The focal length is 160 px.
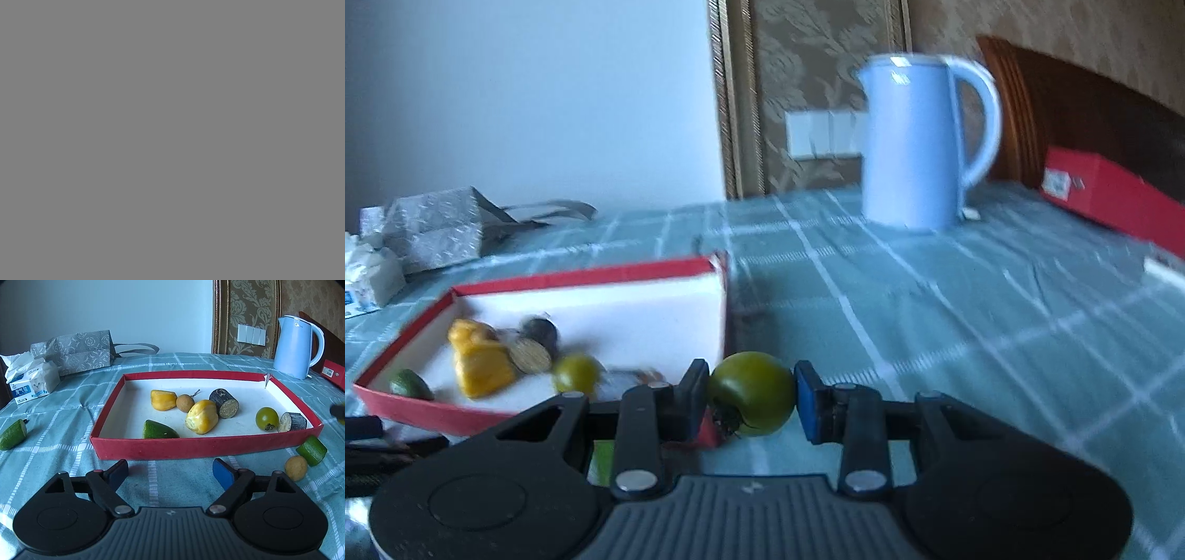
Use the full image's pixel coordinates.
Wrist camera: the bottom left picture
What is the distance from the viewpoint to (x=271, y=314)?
1.861 ft

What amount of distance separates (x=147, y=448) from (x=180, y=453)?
0.033m

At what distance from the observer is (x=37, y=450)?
17.3cm

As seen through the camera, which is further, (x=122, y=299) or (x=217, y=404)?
(x=122, y=299)

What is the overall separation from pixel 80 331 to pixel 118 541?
816mm

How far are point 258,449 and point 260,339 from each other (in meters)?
0.741

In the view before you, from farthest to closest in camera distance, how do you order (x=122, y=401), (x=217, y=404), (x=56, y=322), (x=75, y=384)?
(x=56, y=322)
(x=75, y=384)
(x=122, y=401)
(x=217, y=404)

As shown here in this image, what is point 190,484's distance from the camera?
146mm

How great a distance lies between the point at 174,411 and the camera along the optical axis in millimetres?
240

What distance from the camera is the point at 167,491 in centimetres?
14.0

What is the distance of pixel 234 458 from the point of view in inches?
6.63

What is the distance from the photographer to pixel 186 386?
0.307 m

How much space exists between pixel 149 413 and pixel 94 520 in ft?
0.644

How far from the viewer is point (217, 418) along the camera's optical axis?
0.209 metres

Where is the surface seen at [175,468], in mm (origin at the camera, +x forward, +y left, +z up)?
(162, -5, -46)

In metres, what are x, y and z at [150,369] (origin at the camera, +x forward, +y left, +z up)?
(0.413, 0.056, 0.143)

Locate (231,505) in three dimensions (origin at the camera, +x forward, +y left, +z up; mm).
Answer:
(61, -27, -36)

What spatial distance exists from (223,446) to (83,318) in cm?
77.8

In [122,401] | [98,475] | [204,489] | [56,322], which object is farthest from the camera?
[56,322]

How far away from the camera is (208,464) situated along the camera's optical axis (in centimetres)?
16.5

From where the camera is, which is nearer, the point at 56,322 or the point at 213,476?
the point at 213,476

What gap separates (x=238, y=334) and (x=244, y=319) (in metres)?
0.088

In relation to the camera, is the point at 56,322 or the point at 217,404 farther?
the point at 56,322
